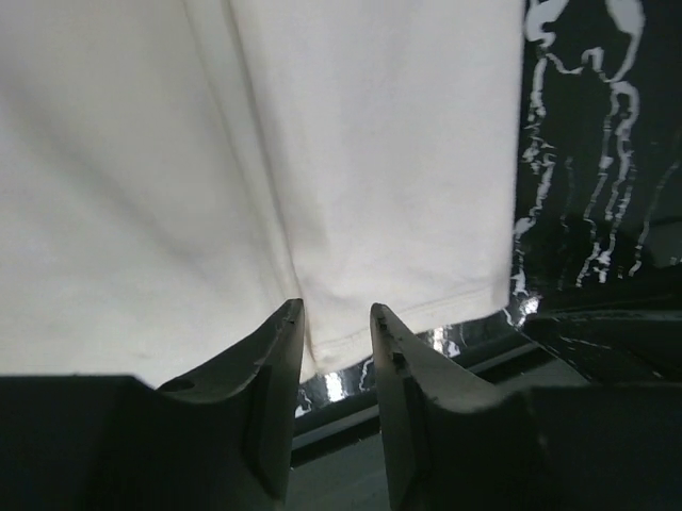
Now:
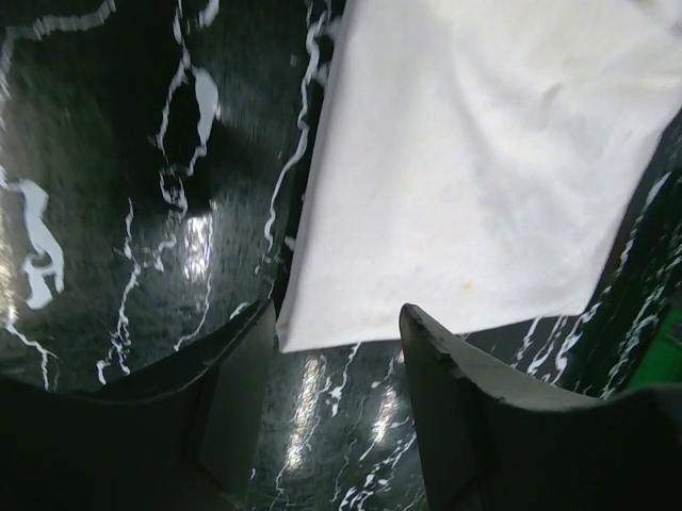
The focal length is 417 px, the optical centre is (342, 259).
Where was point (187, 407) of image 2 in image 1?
on the gripper
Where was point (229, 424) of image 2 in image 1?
on the gripper
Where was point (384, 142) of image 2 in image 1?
out of view
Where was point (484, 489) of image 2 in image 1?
on the gripper
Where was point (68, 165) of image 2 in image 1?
out of view
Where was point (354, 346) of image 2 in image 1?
out of view
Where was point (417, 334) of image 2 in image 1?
on the gripper
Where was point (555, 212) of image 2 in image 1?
out of view
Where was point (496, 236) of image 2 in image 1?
out of view
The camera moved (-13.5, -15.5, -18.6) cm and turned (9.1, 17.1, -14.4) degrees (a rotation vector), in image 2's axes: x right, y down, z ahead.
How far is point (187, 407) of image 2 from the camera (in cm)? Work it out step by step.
In image 1: it moves with the camera, so can't triangulate
Depth by eye ≈ 6.9 cm
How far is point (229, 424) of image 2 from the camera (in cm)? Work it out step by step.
In image 1: it moves with the camera, so can't triangulate
Depth by eye ≈ 9.5 cm
